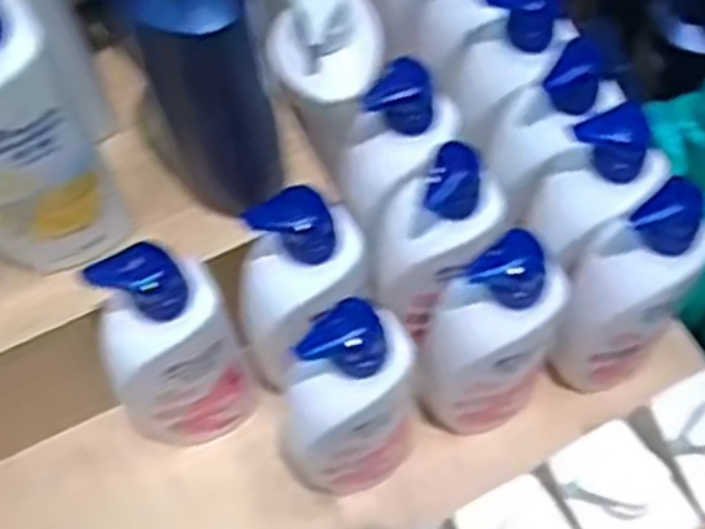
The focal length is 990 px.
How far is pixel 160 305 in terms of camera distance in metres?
0.561

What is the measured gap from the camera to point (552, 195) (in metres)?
0.603

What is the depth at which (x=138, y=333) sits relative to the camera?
0.563 metres

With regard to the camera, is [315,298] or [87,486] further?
[87,486]

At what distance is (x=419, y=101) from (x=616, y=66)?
0.321 m

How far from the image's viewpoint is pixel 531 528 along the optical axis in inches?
23.76

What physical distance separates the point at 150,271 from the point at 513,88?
25.7 cm

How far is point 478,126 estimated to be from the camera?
2.148 ft

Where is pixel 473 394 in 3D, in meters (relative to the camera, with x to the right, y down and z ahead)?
(0.077, 0.083, 0.627)

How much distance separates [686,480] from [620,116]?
23.6 centimetres

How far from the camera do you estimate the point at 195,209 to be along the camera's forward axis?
2.012ft

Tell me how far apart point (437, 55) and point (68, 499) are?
1.340 feet

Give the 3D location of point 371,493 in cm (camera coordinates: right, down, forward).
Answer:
(1.3, 15.7, 67.5)

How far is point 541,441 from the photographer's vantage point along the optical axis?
70.0 cm

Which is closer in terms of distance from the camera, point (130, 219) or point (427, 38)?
point (130, 219)

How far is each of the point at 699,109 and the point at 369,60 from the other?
0.272m

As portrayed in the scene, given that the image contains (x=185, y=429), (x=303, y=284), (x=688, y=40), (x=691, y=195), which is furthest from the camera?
(x=688, y=40)

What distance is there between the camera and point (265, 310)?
1.965ft

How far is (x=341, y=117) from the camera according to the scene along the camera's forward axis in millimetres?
623

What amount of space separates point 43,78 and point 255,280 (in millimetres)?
174

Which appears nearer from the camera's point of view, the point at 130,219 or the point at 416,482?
the point at 130,219

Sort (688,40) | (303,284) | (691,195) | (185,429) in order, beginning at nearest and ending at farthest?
(691,195) → (303,284) → (185,429) → (688,40)

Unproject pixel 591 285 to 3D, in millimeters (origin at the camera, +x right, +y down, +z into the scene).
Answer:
(145, 13, 594)
